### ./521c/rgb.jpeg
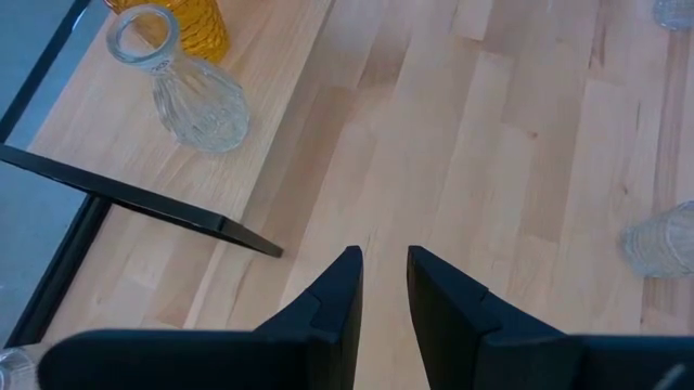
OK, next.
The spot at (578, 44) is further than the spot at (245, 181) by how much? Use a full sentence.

The depth of the spot at (578, 44) exceeds that of the spot at (245, 181) by 19.4 cm.

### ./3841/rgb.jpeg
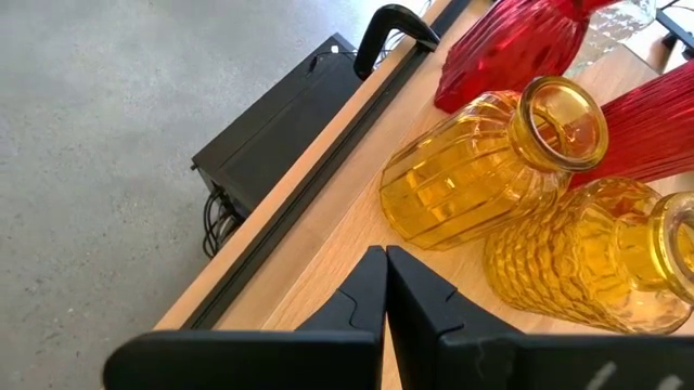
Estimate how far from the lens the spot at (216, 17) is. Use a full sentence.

The camera is separated from the spot at (216, 17) by 128.7 cm.

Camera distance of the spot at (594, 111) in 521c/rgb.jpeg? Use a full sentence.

Relative to the camera, the spot at (594, 111) in 521c/rgb.jpeg sits at a depth of 44.1 cm.

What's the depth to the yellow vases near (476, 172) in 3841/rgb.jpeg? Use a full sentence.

From the lens, the yellow vases near (476, 172) in 3841/rgb.jpeg is about 14.1 cm away.

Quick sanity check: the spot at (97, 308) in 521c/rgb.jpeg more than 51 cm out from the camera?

no

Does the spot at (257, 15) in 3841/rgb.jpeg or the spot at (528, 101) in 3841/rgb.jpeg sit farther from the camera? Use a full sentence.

Between the spot at (257, 15) in 3841/rgb.jpeg and the spot at (528, 101) in 3841/rgb.jpeg, the more distant from the lens is the spot at (257, 15) in 3841/rgb.jpeg.

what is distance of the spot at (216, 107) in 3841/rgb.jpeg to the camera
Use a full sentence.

The estimated depth of the spot at (216, 107) in 3841/rgb.jpeg from the camera is 119.2 cm.

